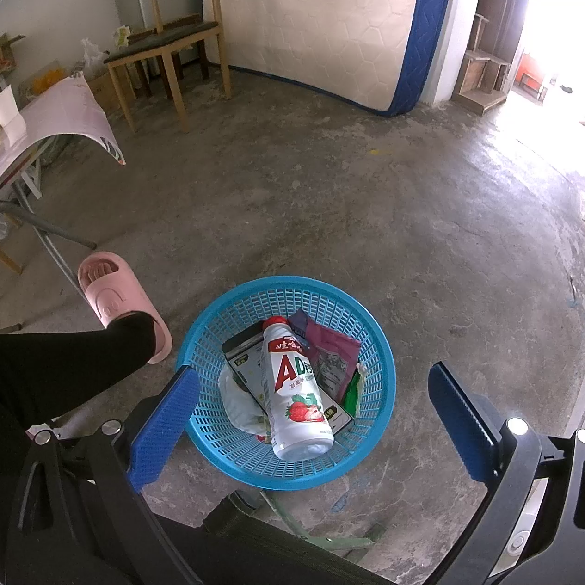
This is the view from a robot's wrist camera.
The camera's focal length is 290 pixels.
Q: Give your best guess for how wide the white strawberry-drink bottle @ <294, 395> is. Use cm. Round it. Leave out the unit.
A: 6
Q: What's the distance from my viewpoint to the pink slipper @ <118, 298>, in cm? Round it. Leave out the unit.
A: 43
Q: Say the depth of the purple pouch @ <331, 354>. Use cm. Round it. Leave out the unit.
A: 39
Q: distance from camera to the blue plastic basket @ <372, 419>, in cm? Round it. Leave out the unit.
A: 30
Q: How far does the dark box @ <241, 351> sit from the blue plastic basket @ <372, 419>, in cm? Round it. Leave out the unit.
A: 21
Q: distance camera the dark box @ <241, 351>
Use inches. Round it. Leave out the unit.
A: 16
